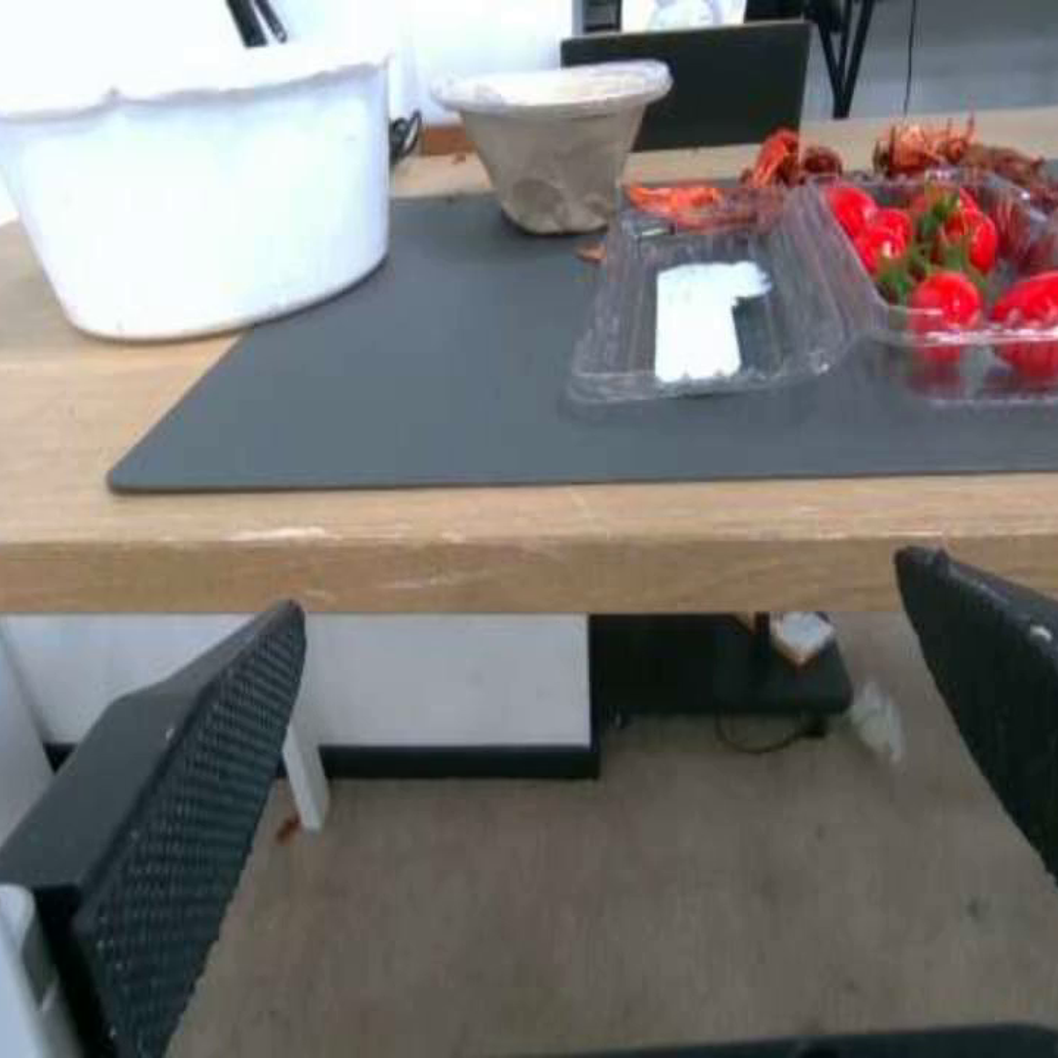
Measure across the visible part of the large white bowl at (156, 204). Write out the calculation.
Actual span ≈ 18.7 cm
Edges: (27, 234), (388, 153)
Span in the image = √((388 - 27)² + (234 - 153)²) = 370 px
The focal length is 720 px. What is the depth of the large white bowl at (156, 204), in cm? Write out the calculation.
Depth = focal length × actual span / span in the image = 720 × 18.7 / 370 = 36.4 cm
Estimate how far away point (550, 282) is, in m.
0.391
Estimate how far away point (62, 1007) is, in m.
0.071
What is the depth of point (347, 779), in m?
1.163
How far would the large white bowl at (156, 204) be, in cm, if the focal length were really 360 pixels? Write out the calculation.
Depth = focal length × actual span / span in the image = 360 × 18.7 / 370 = 18.2 cm
